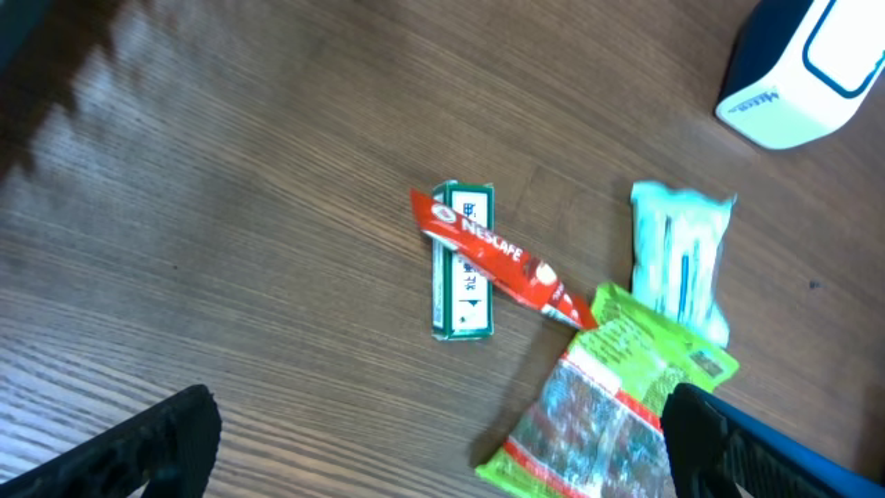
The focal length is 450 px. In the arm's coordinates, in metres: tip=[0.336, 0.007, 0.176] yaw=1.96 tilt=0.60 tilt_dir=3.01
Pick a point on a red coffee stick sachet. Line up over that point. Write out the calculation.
Red coffee stick sachet: pixel (515, 270)
Where the gripper would land: (341, 321)
Offset right in the picture ~ 0.103 m
Offset up in the picture ~ 0.032 m
Picture right, in the arm's axes = (cos(yaw), sin(yaw)) = (cos(1.96), sin(1.96)) = (-0.379, 0.925)
Picture up, in the arm's axes = (-sin(yaw), cos(yaw)) = (-0.925, -0.379)
Move = offset right * picture right + offset up * picture up = 0.103 * (-0.379, 0.925) + 0.032 * (-0.925, -0.379) = (-0.069, 0.083) m
New position = tip + move = (0.336, 0.007) + (-0.069, 0.083) = (0.267, 0.090) m
Length of the move = sqrt((-0.069)**2 + 0.083**2) = 0.108 m
Lined up already (within 0.02 m)? 0.108 >= 0.02, so no
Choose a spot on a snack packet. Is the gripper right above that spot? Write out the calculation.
Snack packet: pixel (681, 220)
Where the gripper would land: (341, 321)
Offset right in the picture ~ 0.248 m
Offset up in the picture ~ 0.072 m
Picture right, in the arm's axes = (cos(yaw), sin(yaw)) = (cos(1.96), sin(1.96)) = (-0.379, 0.925)
Picture up, in the arm's axes = (-sin(yaw), cos(yaw)) = (-0.925, -0.379)
Move = offset right * picture right + offset up * picture up = 0.248 * (-0.379, 0.925) + 0.072 * (-0.925, -0.379) = (-0.161, 0.202) m
New position = tip + move = (0.336, 0.007) + (-0.161, 0.202) = (0.175, 0.209) m
Length of the move = sqrt((-0.161)**2 + 0.202**2) = 0.258 m
Lined up (within 0.02 m)? 0.258 >= 0.02, so no
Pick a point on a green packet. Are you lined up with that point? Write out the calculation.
Green packet: pixel (658, 357)
Where the gripper would land: (341, 321)
Offset right in the picture ~ 0.222 m
Offset up in the picture ~ -0.028 m
Picture right, in the arm's axes = (cos(yaw), sin(yaw)) = (cos(1.96), sin(1.96)) = (-0.379, 0.925)
Picture up, in the arm's axes = (-sin(yaw), cos(yaw)) = (-0.925, -0.379)
Move = offset right * picture right + offset up * picture up = 0.222 * (-0.379, 0.925) + (-0.028) * (-0.925, -0.379) = (-0.058, 0.216) m
New position = tip + move = (0.336, 0.007) + (-0.058, 0.216) = (0.278, 0.223) m
Length of the move = sqrt((-0.058)**2 + 0.216**2) = 0.224 m
Lined up (within 0.02 m)? 0.224 >= 0.02, so no
